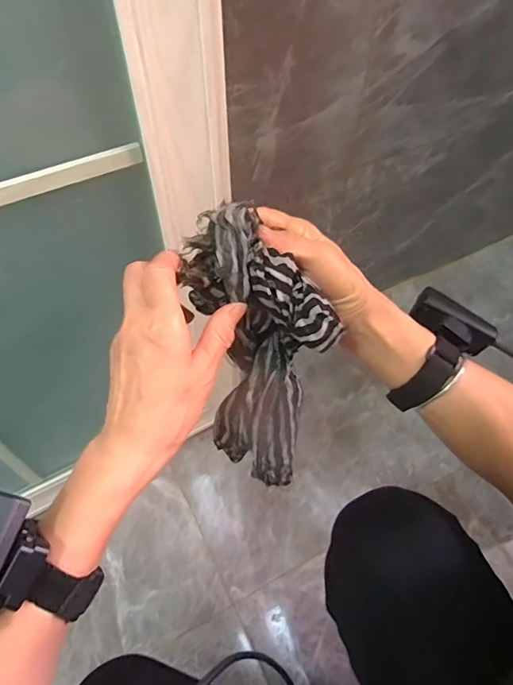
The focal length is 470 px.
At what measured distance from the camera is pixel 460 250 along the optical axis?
1141 mm

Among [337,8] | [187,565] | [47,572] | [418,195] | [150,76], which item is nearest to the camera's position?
[47,572]

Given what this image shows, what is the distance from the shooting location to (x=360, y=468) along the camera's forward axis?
811 mm

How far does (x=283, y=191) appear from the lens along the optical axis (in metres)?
0.652

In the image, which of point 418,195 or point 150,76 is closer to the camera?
point 150,76

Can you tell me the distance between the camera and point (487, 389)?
15.07 inches

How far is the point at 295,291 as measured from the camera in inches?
13.04

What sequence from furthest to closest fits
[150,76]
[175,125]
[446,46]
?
1. [446,46]
2. [175,125]
3. [150,76]

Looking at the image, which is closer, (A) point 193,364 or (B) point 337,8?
(A) point 193,364

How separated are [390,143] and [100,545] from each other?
675mm

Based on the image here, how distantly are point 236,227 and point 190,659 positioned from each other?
0.613 meters

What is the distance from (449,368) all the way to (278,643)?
19.84 inches

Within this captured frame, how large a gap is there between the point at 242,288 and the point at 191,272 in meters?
0.037

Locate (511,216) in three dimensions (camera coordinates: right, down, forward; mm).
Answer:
(627, -310, 1162)

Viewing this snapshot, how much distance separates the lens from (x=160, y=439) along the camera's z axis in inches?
11.26

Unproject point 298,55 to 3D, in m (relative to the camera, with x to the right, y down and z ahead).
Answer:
(0.048, -0.322, 0.529)

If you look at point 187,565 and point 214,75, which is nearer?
point 214,75

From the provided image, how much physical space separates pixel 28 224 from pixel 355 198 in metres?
0.483

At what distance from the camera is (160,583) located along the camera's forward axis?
0.710 meters

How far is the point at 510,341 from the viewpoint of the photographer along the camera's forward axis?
38.62 inches

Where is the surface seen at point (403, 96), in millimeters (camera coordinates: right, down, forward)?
(202, -339, 651)

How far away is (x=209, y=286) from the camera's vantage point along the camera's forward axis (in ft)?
1.080

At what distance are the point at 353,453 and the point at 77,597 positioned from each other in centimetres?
61.9
